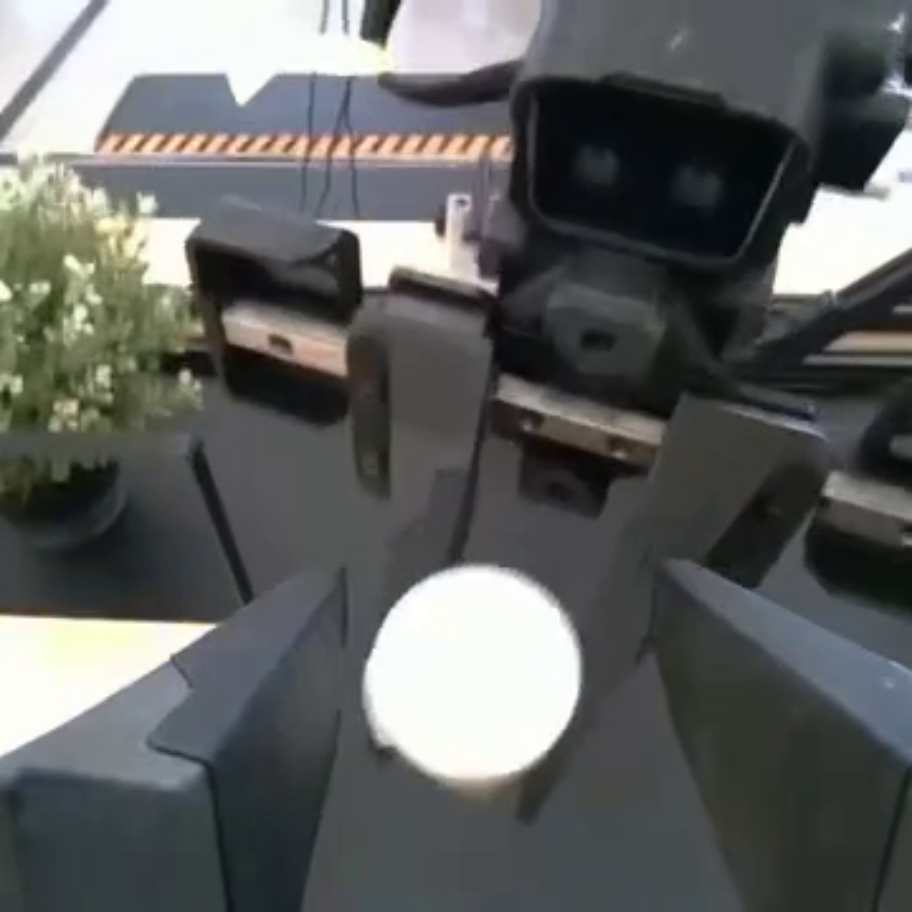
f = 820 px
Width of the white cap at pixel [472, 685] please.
About 2.5 cm
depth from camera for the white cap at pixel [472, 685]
About 10.1 cm
